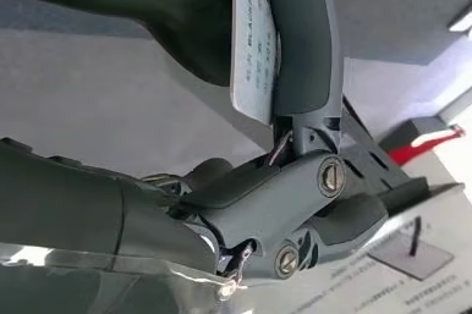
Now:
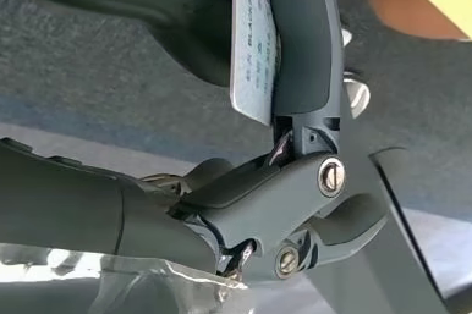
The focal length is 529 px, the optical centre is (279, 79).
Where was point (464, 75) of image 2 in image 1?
out of view
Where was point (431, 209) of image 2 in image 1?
[351, 54]
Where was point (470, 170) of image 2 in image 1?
[379, 7]
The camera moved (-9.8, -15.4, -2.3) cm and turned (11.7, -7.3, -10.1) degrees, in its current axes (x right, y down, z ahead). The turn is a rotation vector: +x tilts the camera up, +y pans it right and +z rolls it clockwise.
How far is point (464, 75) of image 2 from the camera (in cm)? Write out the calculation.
In image 1: out of view, so can't triangulate
Estimated depth: about 189.1 cm
